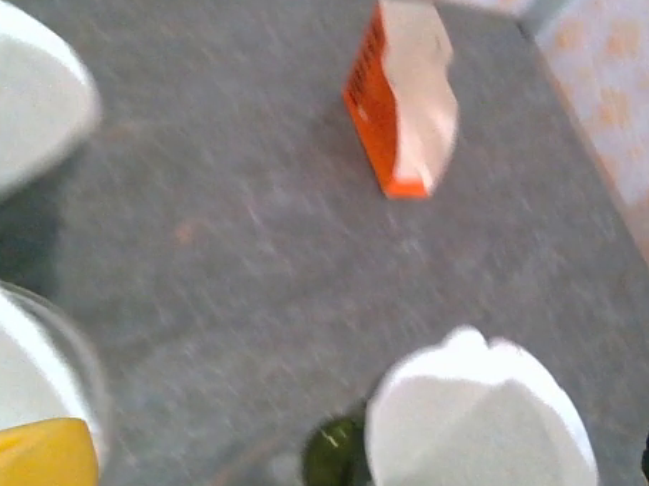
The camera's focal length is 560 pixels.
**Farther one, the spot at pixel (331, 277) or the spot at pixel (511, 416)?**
Farther: the spot at pixel (331, 277)

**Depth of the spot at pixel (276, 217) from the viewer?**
Maybe 0.479 m.

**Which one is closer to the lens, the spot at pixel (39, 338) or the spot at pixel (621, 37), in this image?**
The spot at pixel (39, 338), it seems.

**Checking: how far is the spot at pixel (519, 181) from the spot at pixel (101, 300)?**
Just about 0.472 m.

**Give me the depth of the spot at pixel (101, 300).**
I'd estimate 0.388 m.

